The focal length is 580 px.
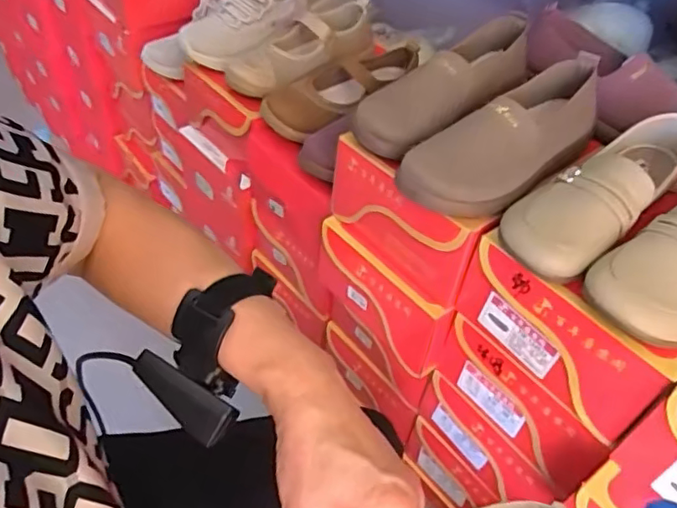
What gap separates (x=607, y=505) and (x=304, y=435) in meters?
0.324

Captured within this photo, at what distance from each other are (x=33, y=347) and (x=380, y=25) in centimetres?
105.8

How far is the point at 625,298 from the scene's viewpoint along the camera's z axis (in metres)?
0.444

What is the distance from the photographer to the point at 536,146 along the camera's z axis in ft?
1.740

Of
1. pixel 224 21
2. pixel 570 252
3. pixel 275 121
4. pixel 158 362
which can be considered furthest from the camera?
pixel 224 21

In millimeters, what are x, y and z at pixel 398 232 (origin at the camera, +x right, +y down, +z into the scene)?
(62, -22, 607)

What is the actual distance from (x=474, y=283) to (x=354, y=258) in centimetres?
15.4

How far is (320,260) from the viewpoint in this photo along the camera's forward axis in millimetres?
794

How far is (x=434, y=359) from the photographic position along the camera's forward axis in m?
0.663

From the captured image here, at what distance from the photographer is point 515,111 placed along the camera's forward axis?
530mm

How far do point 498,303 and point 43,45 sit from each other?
4.205ft

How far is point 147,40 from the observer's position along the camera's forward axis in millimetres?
932

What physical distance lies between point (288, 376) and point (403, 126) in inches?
13.10

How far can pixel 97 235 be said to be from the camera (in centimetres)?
36.6

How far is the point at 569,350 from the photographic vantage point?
503 millimetres

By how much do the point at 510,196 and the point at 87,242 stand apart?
365mm

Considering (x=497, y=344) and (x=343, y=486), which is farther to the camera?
(x=497, y=344)

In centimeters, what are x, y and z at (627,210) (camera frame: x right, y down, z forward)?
(23.8, -3.6, 48.8)

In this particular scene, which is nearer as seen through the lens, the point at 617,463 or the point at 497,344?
the point at 617,463

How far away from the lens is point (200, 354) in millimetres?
350

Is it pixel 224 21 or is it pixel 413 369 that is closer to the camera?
pixel 413 369

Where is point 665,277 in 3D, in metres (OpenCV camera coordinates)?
(0.246, 0.017, 0.446)

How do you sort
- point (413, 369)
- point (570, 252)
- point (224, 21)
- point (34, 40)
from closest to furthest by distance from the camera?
point (570, 252) < point (413, 369) < point (224, 21) < point (34, 40)
